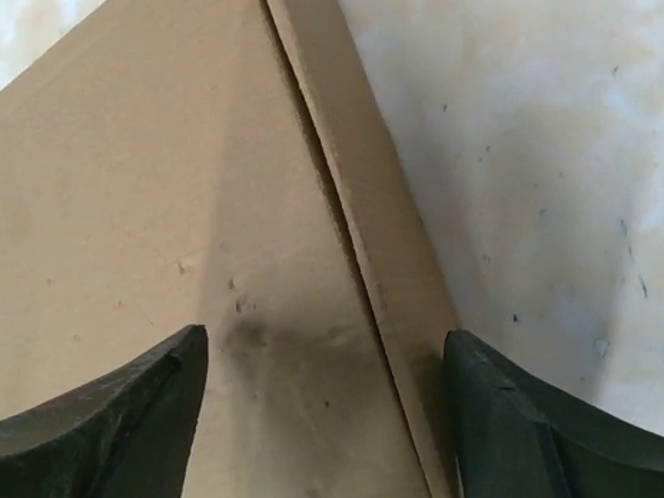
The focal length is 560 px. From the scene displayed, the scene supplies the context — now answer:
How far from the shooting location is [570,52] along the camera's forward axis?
17.7cm

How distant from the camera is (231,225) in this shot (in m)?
0.154

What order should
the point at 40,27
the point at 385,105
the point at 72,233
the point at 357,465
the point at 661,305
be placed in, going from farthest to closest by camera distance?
the point at 40,27
the point at 385,105
the point at 72,233
the point at 661,305
the point at 357,465

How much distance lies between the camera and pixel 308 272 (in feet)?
0.467

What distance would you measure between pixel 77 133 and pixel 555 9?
0.520ft

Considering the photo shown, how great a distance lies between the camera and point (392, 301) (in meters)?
0.138

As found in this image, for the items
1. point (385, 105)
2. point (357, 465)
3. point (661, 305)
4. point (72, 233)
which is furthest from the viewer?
point (385, 105)

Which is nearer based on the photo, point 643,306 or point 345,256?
point 345,256

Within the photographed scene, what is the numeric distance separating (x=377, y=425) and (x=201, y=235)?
71 millimetres

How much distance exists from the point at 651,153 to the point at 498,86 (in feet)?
0.170

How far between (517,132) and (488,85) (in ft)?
0.063

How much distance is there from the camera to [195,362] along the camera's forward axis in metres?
0.135

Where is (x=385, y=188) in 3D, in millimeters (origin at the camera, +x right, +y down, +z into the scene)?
(16, -18, 171)

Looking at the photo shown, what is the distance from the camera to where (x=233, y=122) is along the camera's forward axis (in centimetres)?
15.4

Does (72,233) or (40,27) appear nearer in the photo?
(72,233)

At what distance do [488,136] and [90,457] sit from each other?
0.155m

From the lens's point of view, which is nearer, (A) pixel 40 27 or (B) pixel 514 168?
(B) pixel 514 168

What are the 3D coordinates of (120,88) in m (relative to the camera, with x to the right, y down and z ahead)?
(-0.065, -0.049, 0.174)

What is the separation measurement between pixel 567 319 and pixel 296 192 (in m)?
0.094

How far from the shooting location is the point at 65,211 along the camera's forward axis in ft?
0.606

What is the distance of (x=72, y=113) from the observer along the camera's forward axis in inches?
7.22

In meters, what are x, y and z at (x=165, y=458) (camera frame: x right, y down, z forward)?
(-0.033, 0.042, 0.111)

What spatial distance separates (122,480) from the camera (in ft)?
0.289
